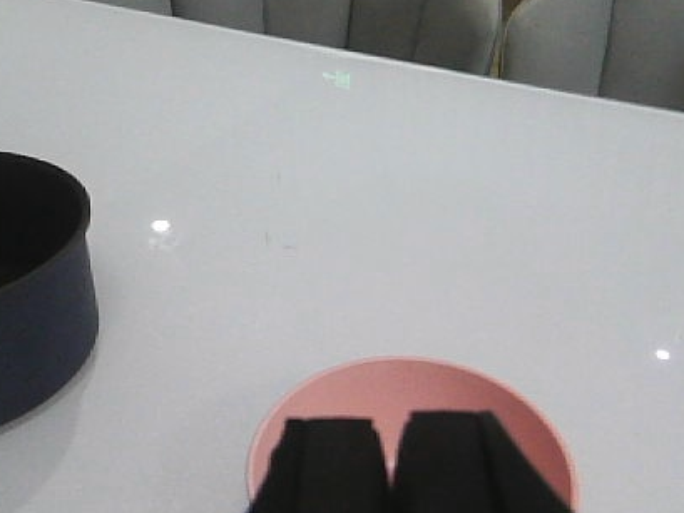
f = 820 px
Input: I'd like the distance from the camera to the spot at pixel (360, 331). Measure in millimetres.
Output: Close to 504 millimetres.
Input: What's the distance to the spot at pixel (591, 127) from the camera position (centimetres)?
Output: The spot at pixel (591, 127) sits about 77 centimetres away.
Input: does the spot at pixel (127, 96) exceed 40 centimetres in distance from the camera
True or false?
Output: true
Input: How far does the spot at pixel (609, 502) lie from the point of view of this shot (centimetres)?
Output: Around 40 centimetres.
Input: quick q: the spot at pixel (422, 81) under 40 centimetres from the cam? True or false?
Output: false
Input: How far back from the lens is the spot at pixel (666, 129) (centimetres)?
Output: It's 77 centimetres away.
